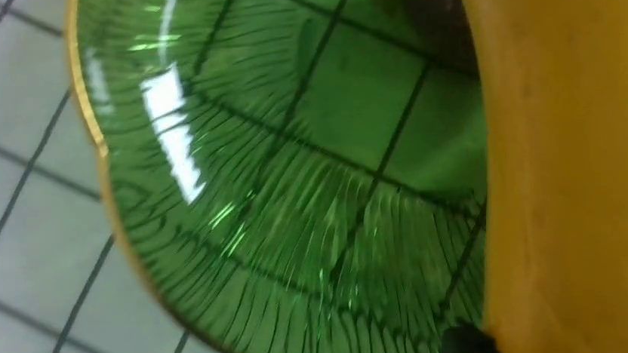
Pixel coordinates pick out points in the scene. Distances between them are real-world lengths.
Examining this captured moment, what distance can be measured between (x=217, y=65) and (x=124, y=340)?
0.11 metres

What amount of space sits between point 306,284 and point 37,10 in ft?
0.50

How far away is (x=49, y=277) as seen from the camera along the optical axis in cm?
25.0

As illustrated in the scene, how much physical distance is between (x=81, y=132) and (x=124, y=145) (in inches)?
1.79

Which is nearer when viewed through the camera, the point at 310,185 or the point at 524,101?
the point at 524,101

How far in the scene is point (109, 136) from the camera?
0.22 meters

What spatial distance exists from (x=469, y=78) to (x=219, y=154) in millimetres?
96

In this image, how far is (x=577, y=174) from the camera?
0.07 meters

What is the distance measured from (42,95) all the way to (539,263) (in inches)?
9.12

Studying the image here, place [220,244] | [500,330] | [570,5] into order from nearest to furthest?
[570,5], [500,330], [220,244]

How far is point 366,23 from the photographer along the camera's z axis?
0.852 ft

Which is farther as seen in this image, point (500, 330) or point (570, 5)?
point (500, 330)

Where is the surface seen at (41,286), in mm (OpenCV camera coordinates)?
(-100, 41, 250)

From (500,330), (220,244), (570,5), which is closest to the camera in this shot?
(570,5)

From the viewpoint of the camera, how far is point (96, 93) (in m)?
0.22

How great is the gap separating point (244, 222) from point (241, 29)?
3.01 inches

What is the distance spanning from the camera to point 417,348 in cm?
22.9

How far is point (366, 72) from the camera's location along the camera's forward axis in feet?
0.84

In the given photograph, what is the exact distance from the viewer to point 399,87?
0.25 metres

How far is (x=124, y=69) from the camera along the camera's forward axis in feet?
0.77

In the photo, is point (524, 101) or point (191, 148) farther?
point (191, 148)

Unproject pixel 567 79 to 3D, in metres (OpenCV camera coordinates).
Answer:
(0.026, -0.010, 0.072)

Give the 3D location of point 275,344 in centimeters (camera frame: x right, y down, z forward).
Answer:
(-1.2, 5.4, 21.5)
